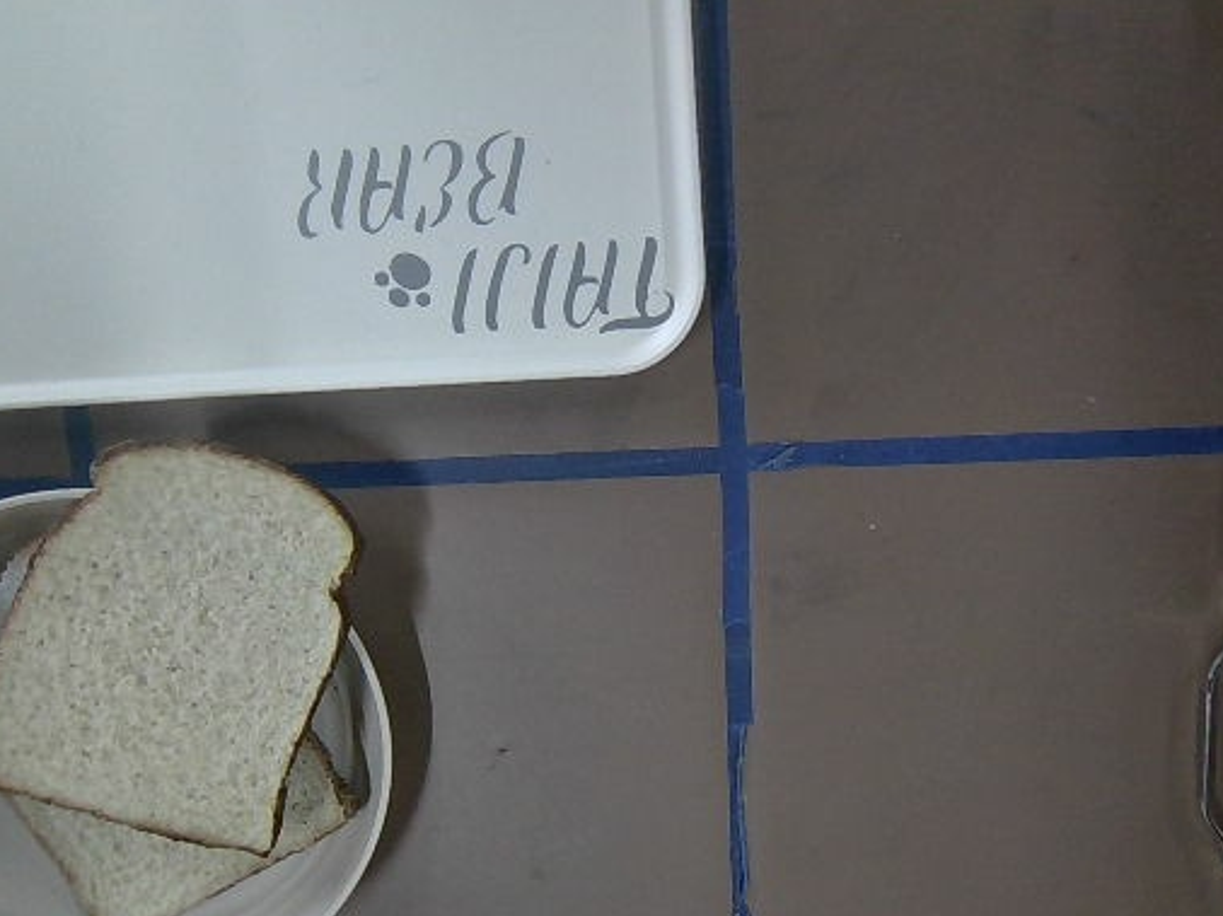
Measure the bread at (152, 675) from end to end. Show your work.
True size ≈ 13.7 cm
Endpoints: (106, 816), (226, 454)
Size in pixels = sqrt((226 - 106)^2 + (816 - 454)^2) = 381 px
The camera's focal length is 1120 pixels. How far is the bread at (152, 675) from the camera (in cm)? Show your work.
Depth = focal length * true size / size in pixels = 1120 * 13.7 / 381 = 40.3 cm
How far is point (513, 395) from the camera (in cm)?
41.2
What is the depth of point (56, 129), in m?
0.398
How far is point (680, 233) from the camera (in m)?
0.396
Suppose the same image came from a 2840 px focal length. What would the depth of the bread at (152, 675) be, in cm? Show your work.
Depth = focal length * true size / size in pixels = 2840 * 13.7 / 381 = 102.1 cm
